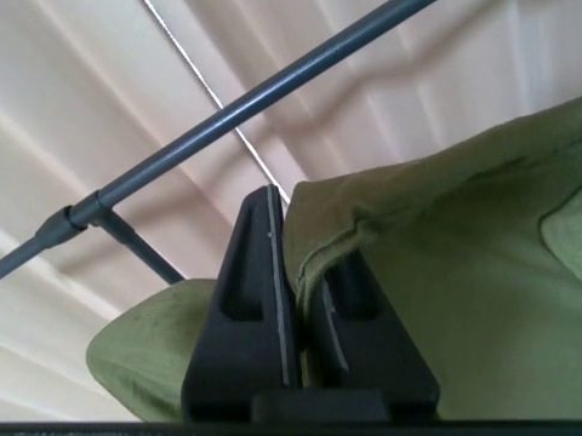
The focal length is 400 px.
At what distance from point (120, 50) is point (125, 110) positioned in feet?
0.292

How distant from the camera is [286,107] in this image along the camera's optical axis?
63.2 cm

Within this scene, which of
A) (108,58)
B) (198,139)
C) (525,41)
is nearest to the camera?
(198,139)

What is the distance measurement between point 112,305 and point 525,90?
817 millimetres

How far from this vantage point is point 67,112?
0.522 m

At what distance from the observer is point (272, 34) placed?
0.544 meters

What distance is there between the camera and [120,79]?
51.9 centimetres

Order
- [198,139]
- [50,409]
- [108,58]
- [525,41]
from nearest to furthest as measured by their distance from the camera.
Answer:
[198,139]
[108,58]
[525,41]
[50,409]

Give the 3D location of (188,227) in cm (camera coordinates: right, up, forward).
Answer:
(-18.7, -1.6, 71.6)

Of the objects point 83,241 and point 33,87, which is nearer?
point 33,87

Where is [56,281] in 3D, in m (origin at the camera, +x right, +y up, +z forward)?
(-0.430, -0.117, 0.697)

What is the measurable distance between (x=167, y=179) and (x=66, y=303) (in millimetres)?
352

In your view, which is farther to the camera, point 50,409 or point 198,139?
point 50,409

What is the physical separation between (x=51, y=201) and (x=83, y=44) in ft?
0.824

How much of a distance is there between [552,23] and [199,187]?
0.598 metres

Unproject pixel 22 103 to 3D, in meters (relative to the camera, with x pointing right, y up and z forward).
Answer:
(-0.353, 0.151, 0.496)

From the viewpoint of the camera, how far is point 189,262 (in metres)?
0.745

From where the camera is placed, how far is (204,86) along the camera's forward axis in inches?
20.93

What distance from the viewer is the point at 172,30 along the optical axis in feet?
1.577

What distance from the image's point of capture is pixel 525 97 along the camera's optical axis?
0.673 meters

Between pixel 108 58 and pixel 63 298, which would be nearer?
pixel 108 58

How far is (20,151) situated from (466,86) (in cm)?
67.6

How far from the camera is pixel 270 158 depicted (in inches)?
23.85
